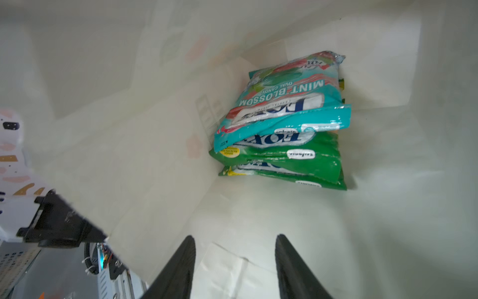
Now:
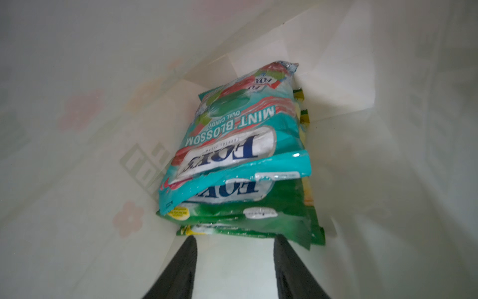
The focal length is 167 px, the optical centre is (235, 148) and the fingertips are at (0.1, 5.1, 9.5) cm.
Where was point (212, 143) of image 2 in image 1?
[264, 104]
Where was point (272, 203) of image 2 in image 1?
[312, 147]
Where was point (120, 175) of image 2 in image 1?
[192, 113]
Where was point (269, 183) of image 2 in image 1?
[311, 134]
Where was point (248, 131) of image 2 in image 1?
[298, 96]
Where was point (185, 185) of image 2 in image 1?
[241, 129]
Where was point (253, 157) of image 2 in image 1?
[303, 110]
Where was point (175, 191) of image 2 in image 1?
[231, 133]
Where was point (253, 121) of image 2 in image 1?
[304, 90]
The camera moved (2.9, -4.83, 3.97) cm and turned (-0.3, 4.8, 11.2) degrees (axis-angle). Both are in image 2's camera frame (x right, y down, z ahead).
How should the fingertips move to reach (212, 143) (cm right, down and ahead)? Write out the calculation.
In image 1: (264, 104)
Lens distortion: small, but non-square pixels can throw off triangulation
Depth ≈ 16.7 cm
Right of the camera = (x - centre x) · depth / focal length = (212 - 235) · 16.7 / 167 = -2.3 cm
Down from the camera = (y - centre y) · depth / focal length = (143 - 148) · 16.7 / 167 = -0.5 cm
From the fingertips = (right, down, depth) - fingertips = (-2.3, -0.5, 16.7) - (0.1, 5.1, 9.5) = (-2.4, -5.6, 7.2) cm
Is that point where the fingertips would close? no
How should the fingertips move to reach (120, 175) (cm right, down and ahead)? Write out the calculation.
In image 1: (192, 113)
Lens distortion: small, but non-square pixels can throw off triangulation
Depth ≈ 14.3 cm
Right of the camera ≈ -9.8 cm
Down from the camera ≈ 2.1 cm
From the fingertips = (right, down, depth) - fingertips = (-9.8, 2.1, 14.3) - (0.1, 5.1, 9.5) = (-9.9, -3.0, 4.8) cm
Is that point where the fingertips would close? no
